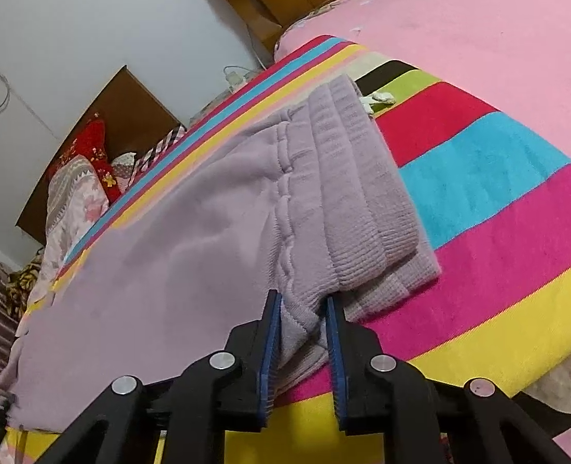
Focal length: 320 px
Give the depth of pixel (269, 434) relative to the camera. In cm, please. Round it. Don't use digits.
twelve centimetres
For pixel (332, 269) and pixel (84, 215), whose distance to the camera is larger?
pixel (84, 215)
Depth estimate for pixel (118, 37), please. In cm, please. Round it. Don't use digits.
one hundred thirty centimetres
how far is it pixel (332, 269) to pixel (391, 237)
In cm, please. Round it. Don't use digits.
three centimetres
